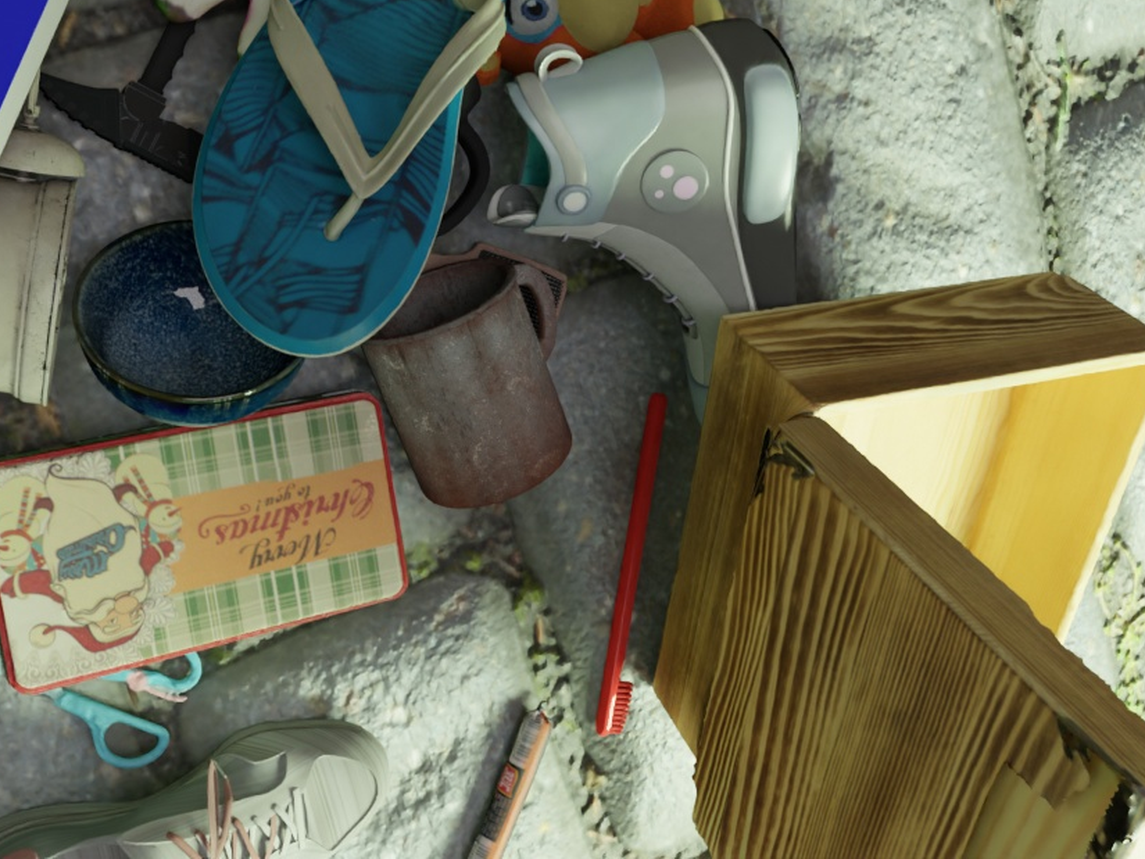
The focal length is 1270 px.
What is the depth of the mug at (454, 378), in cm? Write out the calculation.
Edge pixels: (477, 245), (476, 509)
Actual size across the view ≈ 14.1 cm
Apparent size = √((477 - 476)² + (509 - 245)²) = 264 px
Depth = focal length × actual size / apparent size = 1270 × 14.1 / 264 = 67.8 cm
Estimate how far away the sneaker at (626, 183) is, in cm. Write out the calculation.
Edge pixels: (697, 26), (697, 415)
Actual size across the view ≈ 21.3 cm
Apparent size = 415 - 26 = 389 px
Depth = focal length × actual size / apparent size = 1270 × 21.3 / 389 = 69.5 cm
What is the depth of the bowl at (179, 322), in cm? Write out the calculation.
Edge pixels: (107, 244), (247, 415)
Actual size across the view ≈ 10.8 cm
Apparent size = √((247 - 107)² + (415 - 244)²) = 221 px
Depth = focal length × actual size / apparent size = 1270 × 10.8 / 221 = 62.1 cm
